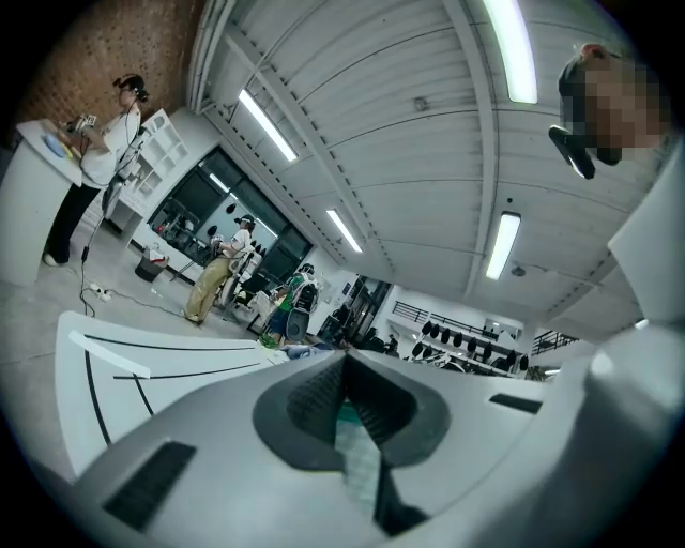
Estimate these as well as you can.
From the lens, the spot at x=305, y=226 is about 411 centimeters away.
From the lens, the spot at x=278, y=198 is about 345 centimeters away.
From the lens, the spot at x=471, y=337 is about 224 centimeters away.
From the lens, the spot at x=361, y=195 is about 253 centimeters away.
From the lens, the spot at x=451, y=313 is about 518 centimeters away.
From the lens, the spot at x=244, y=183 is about 308 centimeters away.
